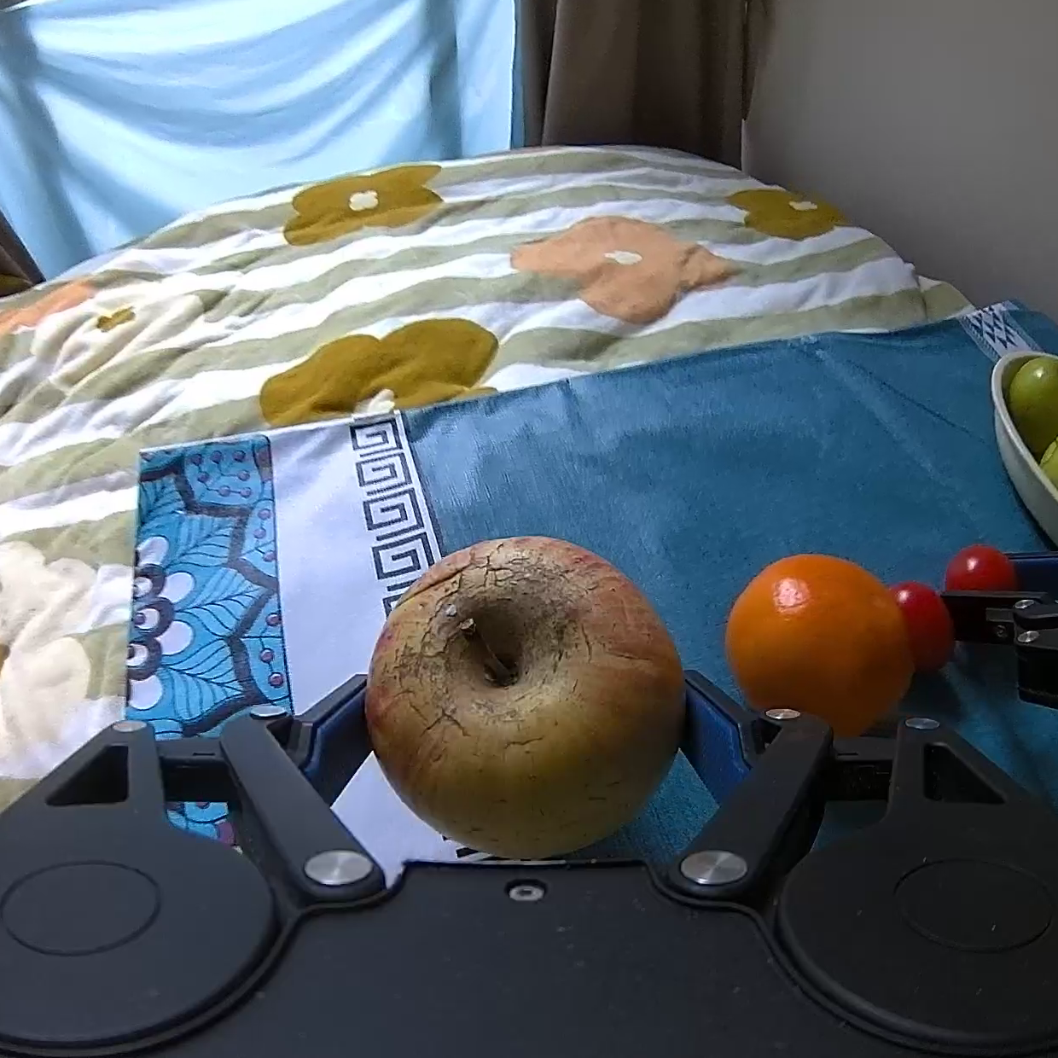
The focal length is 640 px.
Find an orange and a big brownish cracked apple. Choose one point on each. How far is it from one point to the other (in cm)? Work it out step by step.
Orange: at (815, 632), depth ≈ 16.0 cm
Big brownish cracked apple: at (526, 682), depth ≈ 11.5 cm
Gap in the image plane ≈ 7.9 cm
Depth gap = 16.0 − 11.5 = 4.5 cm
Straight-line distance = √(gap in the image plane² + depth gap²) = √(7.9² + 4.5²) = 9.1 cm
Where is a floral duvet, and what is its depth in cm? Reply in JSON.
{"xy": [4, 424], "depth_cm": 62.7}
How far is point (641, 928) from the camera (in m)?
0.054
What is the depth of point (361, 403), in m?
0.622
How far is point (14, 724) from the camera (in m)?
0.366
